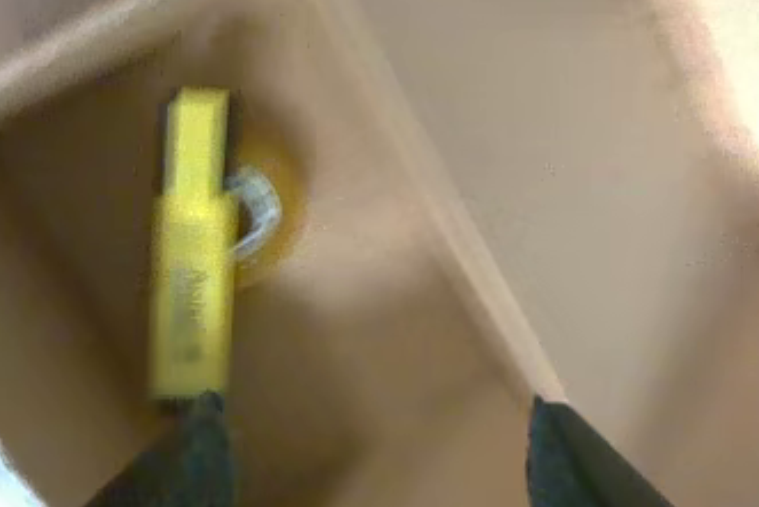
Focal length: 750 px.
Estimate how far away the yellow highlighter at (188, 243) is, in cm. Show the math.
Actual span: about 2.7 cm
Opposite edges: (153, 243), (231, 245)
Span in the image = sqrt((231 - 153)^2 + (245 - 243)^2) = 78 px
Depth = focal length * actual span / span in the image = 750 * 2.7 / 78 = 26.0 cm
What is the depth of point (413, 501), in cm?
26.4
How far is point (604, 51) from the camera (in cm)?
24.3
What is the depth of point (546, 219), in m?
0.217
